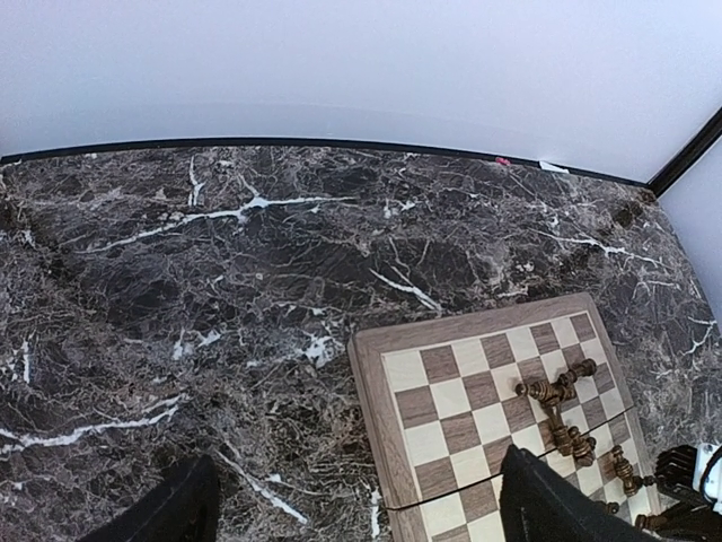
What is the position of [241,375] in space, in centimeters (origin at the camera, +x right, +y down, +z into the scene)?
(-8.7, 8.2, 29.5)

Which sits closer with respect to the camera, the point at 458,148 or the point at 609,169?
the point at 458,148

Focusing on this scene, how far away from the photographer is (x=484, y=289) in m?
0.389

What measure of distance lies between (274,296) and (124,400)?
0.157 metres

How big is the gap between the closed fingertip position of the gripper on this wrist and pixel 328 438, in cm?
20.7

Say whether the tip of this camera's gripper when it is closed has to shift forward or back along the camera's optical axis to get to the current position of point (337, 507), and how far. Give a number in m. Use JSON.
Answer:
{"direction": "forward", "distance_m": 0.166}

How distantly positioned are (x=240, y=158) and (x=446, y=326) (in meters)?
0.280

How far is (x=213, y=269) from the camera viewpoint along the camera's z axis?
0.335 m

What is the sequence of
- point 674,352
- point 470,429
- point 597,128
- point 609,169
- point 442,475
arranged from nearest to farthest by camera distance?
point 442,475 → point 470,429 → point 674,352 → point 597,128 → point 609,169

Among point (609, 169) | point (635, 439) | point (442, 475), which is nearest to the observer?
point (442, 475)

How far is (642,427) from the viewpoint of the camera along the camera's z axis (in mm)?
344

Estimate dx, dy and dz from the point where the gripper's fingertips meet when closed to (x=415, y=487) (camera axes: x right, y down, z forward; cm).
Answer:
(4.5, 10.4, 16.1)

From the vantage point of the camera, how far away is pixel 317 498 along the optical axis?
0.259 metres

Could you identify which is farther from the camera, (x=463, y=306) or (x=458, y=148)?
(x=458, y=148)

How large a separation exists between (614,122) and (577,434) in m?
0.494

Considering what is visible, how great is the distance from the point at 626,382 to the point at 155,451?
0.494 meters

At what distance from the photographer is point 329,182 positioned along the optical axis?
41.4 cm

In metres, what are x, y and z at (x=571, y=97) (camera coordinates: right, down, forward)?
(0.311, -0.247, 0.448)

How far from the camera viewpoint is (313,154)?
432mm

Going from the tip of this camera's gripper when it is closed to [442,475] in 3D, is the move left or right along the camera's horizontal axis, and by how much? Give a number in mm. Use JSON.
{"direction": "right", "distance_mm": 67}

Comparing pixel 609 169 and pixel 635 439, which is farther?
pixel 609 169

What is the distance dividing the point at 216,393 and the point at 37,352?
0.561 feet

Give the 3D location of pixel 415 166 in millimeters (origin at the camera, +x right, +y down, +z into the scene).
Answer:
(79, -130, 458)

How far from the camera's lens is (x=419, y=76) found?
40.6 cm

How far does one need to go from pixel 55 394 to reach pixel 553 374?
0.444m

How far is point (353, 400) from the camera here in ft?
0.997

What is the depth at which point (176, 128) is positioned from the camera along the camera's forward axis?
408 millimetres
